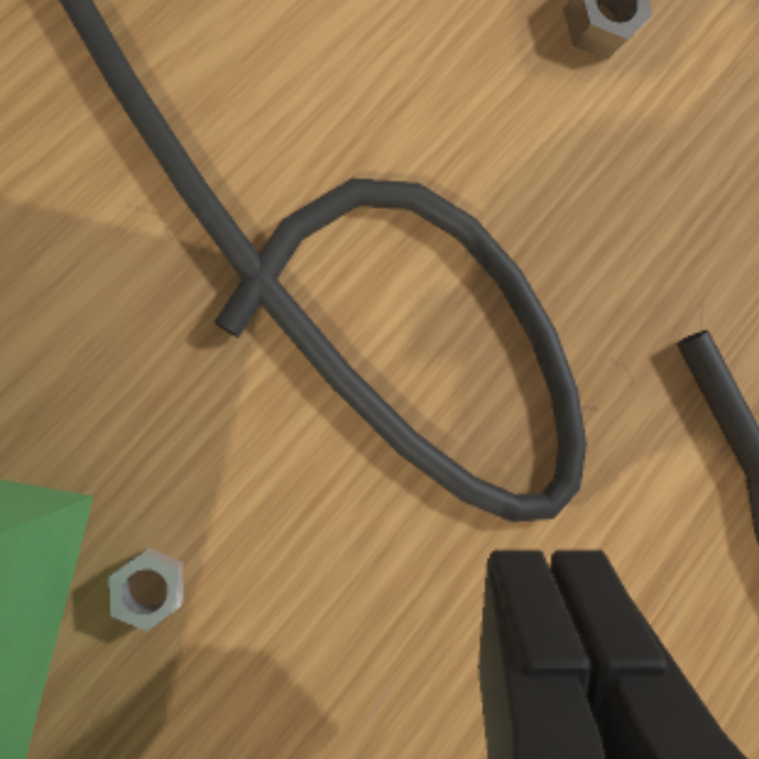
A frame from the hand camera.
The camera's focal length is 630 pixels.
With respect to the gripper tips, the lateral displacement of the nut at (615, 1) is 3 cm to the right.
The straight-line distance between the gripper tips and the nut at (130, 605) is 6 cm.
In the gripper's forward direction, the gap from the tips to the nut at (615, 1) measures 7 cm.
